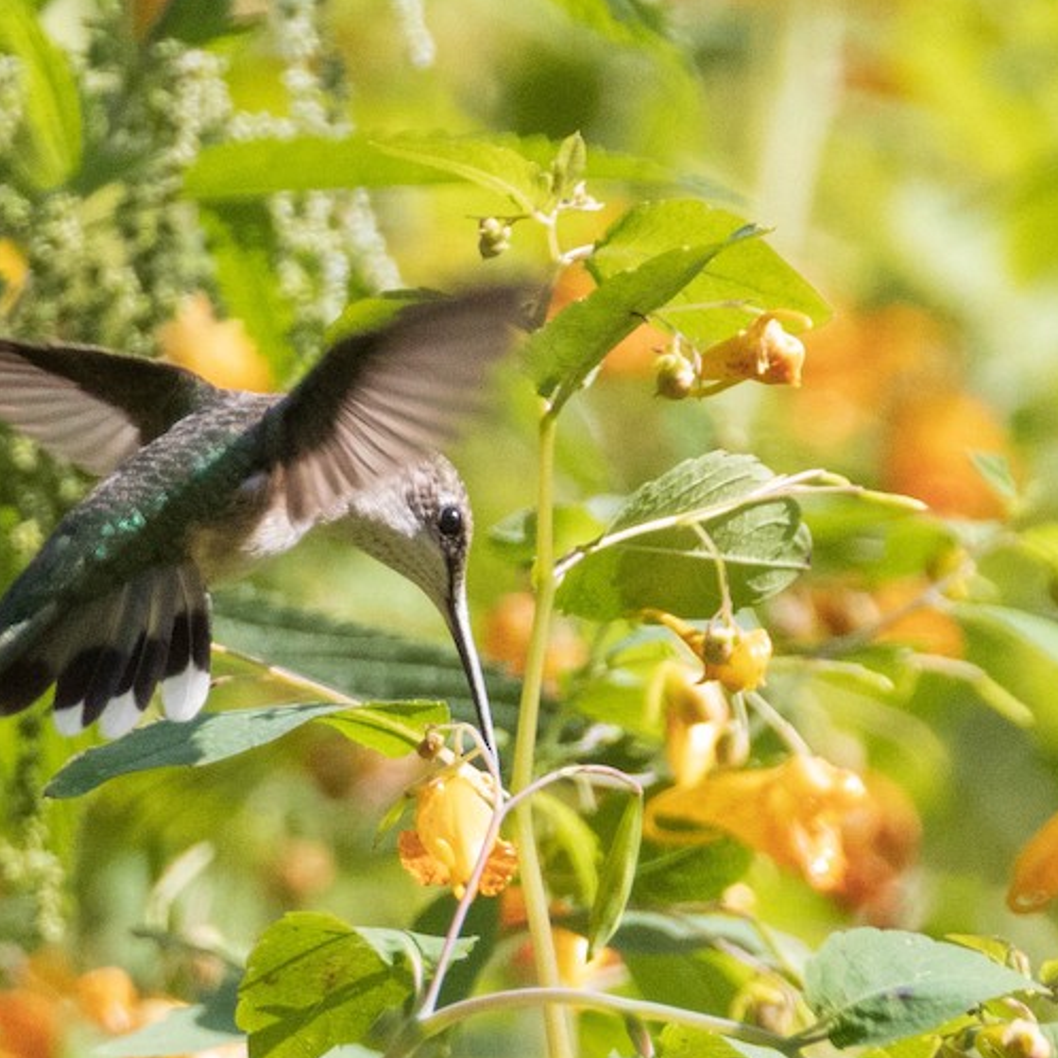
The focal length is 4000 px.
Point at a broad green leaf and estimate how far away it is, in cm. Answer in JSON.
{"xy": [226, 740], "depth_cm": 40.0}
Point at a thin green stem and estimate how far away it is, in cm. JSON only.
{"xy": [555, 1008], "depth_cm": 39.7}
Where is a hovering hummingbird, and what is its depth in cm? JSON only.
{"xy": [209, 496], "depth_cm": 43.6}
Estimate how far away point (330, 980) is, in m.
0.393
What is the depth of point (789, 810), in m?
0.426
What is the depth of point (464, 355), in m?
0.396
